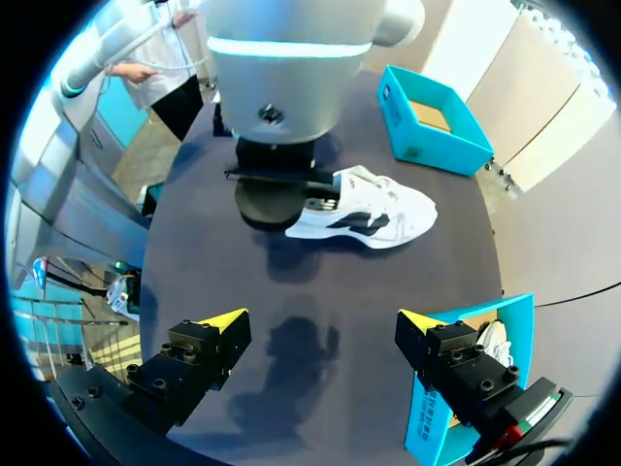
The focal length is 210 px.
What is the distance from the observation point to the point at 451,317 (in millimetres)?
273

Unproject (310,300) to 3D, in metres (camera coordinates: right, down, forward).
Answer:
(-0.025, 0.118, 0.381)

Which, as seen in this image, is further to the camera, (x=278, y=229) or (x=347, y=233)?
(x=347, y=233)

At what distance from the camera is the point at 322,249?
1.361 ft

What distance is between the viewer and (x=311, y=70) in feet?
0.24

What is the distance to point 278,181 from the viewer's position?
0.18m

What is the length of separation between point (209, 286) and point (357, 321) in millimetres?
308

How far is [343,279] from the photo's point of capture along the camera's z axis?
1.314 feet

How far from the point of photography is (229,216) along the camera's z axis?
16.40 inches

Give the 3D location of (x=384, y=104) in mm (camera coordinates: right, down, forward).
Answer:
(205, -454, 560)

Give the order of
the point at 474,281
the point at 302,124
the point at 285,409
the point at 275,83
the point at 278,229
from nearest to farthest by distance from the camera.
the point at 275,83, the point at 302,124, the point at 278,229, the point at 285,409, the point at 474,281

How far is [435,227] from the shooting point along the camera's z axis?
46.1 centimetres

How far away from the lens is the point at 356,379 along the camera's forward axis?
1.105 feet

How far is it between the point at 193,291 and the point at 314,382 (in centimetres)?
30.8

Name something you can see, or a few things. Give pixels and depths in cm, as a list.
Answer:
- white shoe (374,215): 30.4 cm

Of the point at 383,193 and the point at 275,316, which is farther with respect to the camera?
the point at 275,316

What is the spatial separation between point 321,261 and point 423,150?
395 mm

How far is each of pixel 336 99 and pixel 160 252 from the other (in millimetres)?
490
